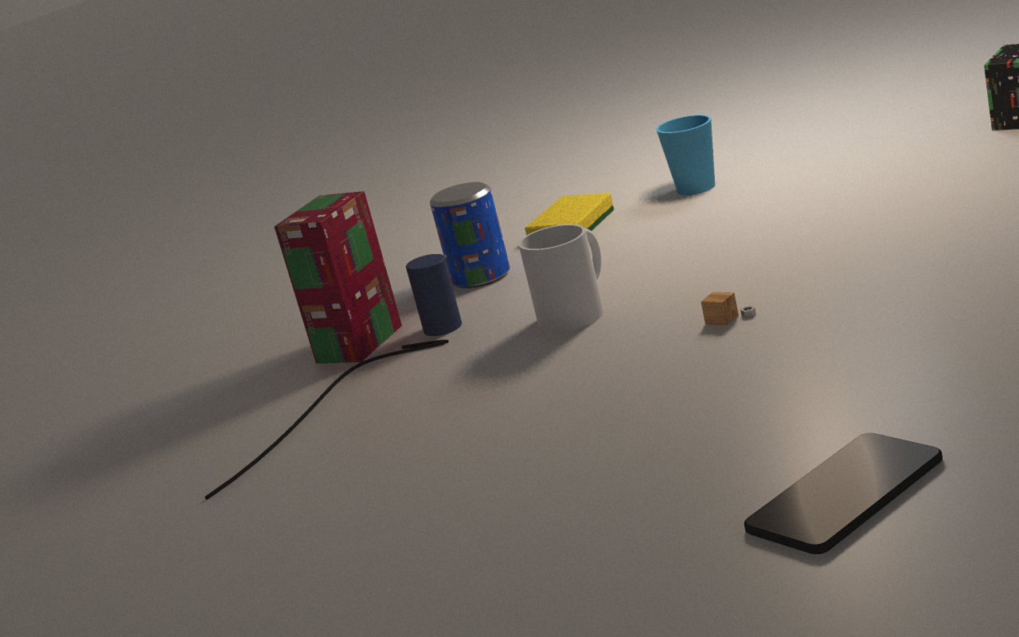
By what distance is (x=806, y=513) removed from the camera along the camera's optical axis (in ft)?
3.649

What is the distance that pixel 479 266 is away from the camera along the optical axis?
1762 millimetres

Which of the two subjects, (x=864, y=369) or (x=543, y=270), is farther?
(x=543, y=270)

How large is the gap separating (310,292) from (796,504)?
0.679 meters

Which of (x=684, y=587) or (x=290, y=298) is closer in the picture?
(x=684, y=587)

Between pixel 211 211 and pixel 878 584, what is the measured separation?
1612mm

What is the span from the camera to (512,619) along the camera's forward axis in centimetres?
108.9

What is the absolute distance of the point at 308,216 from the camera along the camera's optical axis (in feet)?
5.275

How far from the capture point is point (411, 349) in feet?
5.343

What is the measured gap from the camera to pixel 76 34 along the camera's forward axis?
16.859 ft

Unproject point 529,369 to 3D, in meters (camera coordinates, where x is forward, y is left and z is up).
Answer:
(1.508, -0.020, -0.052)

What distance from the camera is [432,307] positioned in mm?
1643

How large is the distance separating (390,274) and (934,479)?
918mm

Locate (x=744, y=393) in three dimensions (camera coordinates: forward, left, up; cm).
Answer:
(134.3, -21.1, -6.8)

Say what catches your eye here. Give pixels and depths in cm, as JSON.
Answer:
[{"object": "box", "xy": [338, 277], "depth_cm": 160.3}, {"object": "cylinder", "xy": [434, 295], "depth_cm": 163.8}]

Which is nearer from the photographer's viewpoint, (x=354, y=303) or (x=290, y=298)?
(x=354, y=303)

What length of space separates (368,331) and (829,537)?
27.83 inches

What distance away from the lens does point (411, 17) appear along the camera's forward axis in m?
3.770
